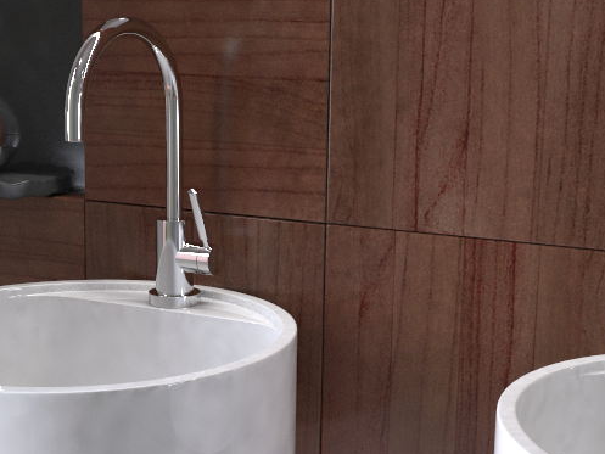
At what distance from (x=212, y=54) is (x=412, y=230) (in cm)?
30

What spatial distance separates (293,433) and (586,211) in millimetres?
363

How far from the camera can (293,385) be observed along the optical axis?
1053 millimetres

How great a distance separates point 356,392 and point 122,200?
36 centimetres

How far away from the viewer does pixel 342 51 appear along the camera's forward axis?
1.14 metres

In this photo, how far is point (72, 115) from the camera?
3.35 ft

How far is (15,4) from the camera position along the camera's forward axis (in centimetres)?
146

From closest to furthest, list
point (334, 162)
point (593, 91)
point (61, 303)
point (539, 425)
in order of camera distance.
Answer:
point (539, 425) → point (593, 91) → point (334, 162) → point (61, 303)

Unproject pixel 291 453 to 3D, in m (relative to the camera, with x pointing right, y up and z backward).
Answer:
(-0.01, -0.22, -1.06)

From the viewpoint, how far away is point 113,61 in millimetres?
1263

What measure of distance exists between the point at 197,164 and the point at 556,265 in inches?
16.6

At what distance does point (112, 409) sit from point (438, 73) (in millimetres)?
471

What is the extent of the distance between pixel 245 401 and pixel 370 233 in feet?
0.91

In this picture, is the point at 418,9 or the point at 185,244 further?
the point at 185,244

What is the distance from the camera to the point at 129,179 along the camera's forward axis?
128cm

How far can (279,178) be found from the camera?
1.19 m

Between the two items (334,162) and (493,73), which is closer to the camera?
(493,73)

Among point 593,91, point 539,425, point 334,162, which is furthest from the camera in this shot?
point 334,162

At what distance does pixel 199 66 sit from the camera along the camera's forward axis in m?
1.21

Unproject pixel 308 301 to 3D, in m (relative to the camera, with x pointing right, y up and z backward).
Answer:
(0.01, -0.08, -1.20)

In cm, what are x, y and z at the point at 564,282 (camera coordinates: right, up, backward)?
(26, -6, -107)

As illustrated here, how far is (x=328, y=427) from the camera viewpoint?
121cm

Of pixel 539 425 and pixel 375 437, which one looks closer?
pixel 539 425
